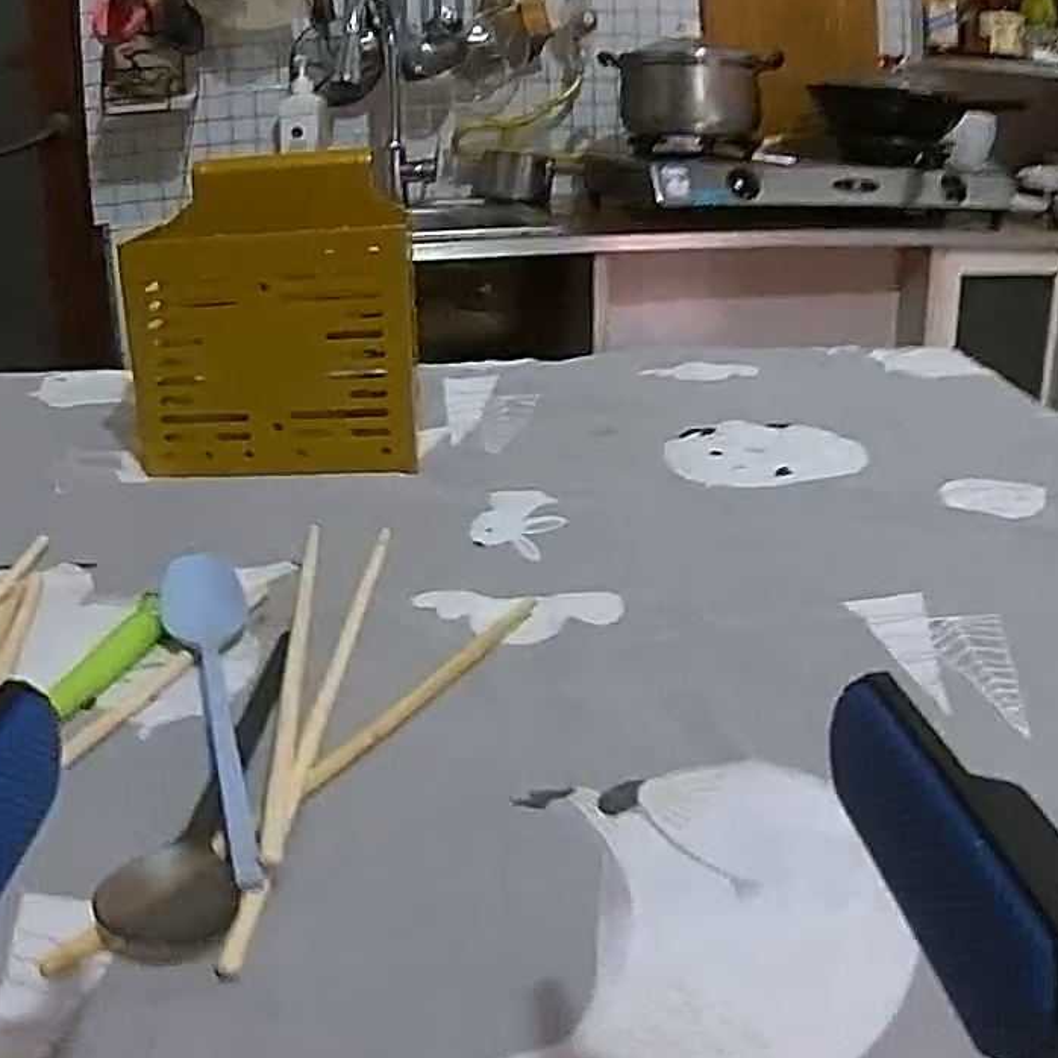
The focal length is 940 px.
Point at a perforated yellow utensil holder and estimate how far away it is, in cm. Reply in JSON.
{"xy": [272, 332], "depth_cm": 47.4}
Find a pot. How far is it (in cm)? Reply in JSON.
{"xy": [684, 85], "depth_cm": 140.2}
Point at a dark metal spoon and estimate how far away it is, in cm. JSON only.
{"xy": [162, 907], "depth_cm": 20.2}
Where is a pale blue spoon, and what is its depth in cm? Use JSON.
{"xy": [205, 613], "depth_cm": 33.1}
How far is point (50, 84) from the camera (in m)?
1.618
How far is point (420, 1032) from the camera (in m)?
0.174
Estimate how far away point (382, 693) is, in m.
0.303
